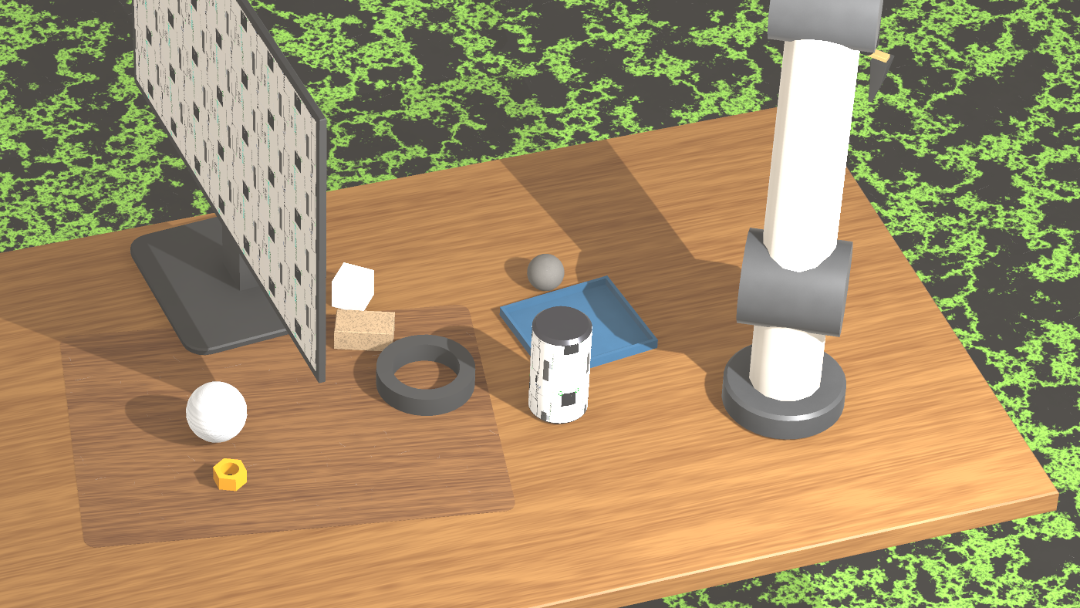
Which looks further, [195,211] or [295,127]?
[195,211]

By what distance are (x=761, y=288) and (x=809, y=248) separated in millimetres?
68

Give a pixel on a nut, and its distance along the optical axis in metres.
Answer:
(230, 469), 4.384 metres

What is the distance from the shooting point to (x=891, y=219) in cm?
604.0

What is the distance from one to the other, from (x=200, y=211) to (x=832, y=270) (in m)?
1.838

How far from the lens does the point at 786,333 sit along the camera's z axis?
4.400 metres

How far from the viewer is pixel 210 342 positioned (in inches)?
178.72

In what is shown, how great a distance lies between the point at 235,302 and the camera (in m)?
4.594

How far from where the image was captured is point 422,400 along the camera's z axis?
14.626 feet

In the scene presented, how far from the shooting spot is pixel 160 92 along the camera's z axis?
4.677 meters

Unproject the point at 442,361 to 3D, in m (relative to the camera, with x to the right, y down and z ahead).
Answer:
(-0.110, 0.065, 4.539)

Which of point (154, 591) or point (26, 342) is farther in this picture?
point (26, 342)

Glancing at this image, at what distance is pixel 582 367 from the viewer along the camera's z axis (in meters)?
4.427

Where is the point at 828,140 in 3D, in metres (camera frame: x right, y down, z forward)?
(0.306, -0.173, 4.282)

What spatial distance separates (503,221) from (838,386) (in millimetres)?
492

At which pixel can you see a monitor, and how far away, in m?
(243, 176), 4.448 m

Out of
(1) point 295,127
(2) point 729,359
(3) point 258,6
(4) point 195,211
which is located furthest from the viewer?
(3) point 258,6

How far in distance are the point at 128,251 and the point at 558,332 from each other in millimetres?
573

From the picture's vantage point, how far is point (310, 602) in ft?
13.920
